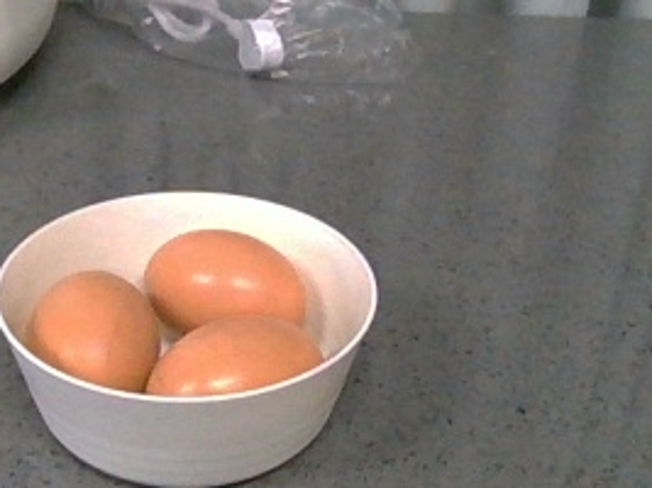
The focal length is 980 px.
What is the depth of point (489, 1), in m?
0.738
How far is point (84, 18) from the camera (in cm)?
69.3
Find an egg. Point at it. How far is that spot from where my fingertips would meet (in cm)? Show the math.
Where the fingertips would meet: pixel (281, 474), depth ~ 10.0 cm
Egg: pixel (91, 323), depth ~ 29.3 cm
Forward = object depth - fingertip depth = 29.3 - 10.0 = 19.3 cm
Right of the fingertips ~ -4.2 cm
Down from the fingertips ~ -0.2 cm
Total distance = sqrt(forward**2 + right**2 + down**2) = sqrt(19.3**2 + (-4.2)**2 + (-0.2)**2) = 19.8 cm
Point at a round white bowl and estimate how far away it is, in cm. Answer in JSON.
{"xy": [150, 440], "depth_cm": 27.1}
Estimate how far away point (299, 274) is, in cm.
33.6
